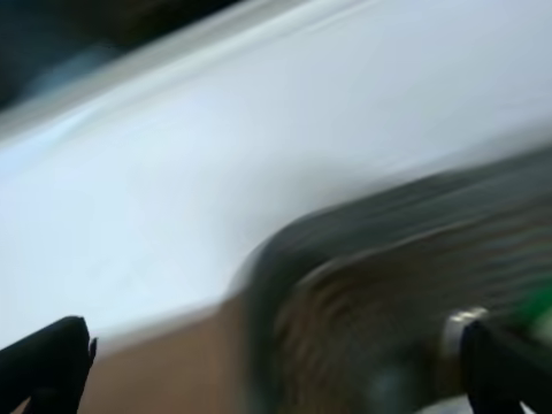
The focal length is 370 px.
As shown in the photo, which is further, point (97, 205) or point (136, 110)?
point (97, 205)

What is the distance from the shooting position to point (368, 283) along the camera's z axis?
327 mm

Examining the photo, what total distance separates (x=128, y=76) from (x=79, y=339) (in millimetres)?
324

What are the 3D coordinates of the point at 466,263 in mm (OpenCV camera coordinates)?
(166, 49, 323)

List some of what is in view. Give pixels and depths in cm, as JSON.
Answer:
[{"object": "basket", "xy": [424, 286], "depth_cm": 34.1}]

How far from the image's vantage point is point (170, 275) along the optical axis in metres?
0.566

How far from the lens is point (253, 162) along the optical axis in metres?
0.428

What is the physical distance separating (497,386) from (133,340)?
2.104 feet

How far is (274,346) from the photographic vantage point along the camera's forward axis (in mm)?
236

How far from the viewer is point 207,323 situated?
0.593 meters

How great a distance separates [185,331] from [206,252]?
15.7 centimetres

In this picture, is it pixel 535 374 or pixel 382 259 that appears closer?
pixel 535 374

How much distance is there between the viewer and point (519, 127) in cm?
43.0

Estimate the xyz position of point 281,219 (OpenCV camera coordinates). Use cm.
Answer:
(0.7, 1.6, 50.0)

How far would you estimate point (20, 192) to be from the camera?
0.425m

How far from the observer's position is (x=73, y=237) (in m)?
0.485

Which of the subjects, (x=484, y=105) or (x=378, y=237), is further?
(x=484, y=105)
